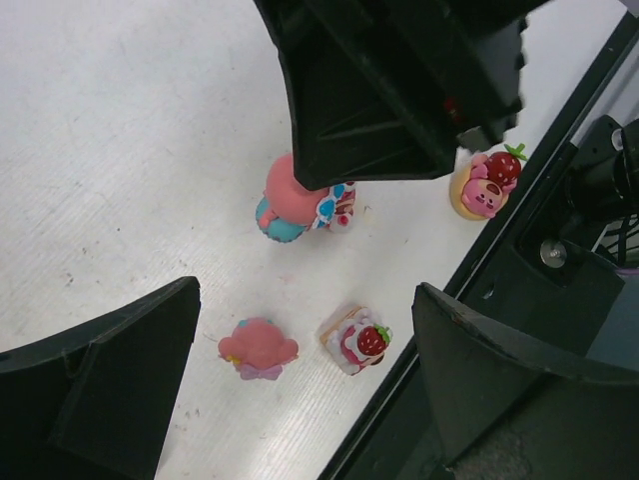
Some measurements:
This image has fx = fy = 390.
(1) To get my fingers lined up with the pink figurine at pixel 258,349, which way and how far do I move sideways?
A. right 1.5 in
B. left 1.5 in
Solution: B.
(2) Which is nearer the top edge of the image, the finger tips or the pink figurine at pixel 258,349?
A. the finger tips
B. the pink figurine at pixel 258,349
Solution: A.
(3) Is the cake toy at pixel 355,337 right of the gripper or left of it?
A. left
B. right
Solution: B.
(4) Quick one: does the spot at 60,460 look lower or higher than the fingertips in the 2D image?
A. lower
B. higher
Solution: A.
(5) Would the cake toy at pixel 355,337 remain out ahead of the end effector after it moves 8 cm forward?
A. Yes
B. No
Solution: B.
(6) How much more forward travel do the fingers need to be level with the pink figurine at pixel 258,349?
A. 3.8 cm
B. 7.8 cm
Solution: A.
